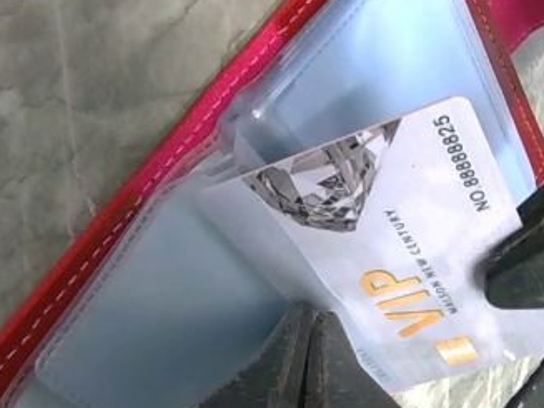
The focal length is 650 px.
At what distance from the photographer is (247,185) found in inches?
4.89

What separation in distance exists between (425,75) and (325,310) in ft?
0.195

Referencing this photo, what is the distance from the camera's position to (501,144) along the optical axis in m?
0.176

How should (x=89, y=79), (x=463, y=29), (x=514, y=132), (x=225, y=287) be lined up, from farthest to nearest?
(x=514, y=132) → (x=463, y=29) → (x=225, y=287) → (x=89, y=79)

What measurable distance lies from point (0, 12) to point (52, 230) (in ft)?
0.116

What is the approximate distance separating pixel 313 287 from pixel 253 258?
15 millimetres

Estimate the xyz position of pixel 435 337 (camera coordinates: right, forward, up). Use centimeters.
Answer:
(3.9, 15.1, -3.2)

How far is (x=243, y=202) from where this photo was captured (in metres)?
0.127

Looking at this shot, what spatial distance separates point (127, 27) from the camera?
11.7cm

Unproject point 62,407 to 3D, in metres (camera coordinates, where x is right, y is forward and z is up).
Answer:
(-0.038, 0.119, -0.037)

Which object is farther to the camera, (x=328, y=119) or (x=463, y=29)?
(x=463, y=29)

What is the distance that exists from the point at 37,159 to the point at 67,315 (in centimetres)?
2.7

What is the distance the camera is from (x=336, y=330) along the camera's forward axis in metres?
0.127

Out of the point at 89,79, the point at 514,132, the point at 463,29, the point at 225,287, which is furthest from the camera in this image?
the point at 514,132

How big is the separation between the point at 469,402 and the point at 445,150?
5.17 inches

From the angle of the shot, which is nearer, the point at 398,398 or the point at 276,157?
the point at 276,157

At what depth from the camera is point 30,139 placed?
0.111 m

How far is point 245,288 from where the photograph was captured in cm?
13.9

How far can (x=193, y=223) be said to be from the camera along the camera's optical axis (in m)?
0.129

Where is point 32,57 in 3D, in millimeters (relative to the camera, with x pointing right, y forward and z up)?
(-38, 109, 23)

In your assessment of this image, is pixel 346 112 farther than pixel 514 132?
No

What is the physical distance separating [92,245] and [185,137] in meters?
0.026

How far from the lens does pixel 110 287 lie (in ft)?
0.394
